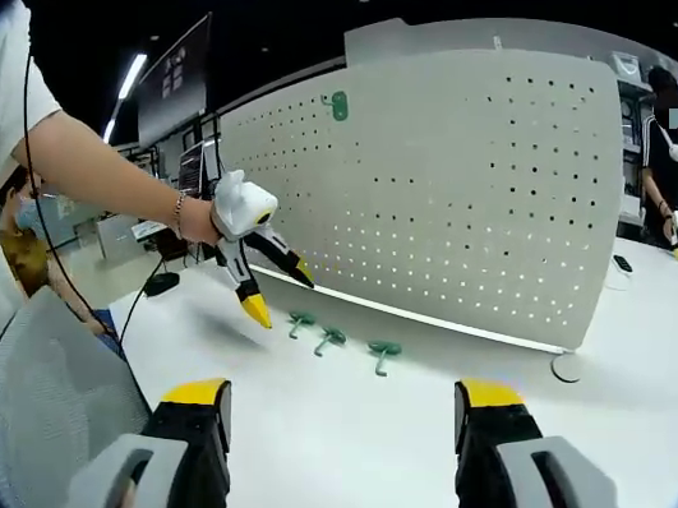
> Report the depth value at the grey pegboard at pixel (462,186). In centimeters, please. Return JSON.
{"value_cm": 29.0}
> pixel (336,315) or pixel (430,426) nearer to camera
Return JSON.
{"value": "pixel (430,426)"}
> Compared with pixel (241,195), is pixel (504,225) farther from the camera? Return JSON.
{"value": false}
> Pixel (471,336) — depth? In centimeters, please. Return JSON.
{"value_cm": 33.7}
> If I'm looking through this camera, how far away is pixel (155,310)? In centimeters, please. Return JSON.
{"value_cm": 45.5}
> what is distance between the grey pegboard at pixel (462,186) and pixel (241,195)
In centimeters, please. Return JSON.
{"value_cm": 27.0}
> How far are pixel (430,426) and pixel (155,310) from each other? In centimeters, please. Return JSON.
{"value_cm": 53.0}
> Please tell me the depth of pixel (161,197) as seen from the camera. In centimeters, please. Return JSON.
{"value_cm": 31.4}
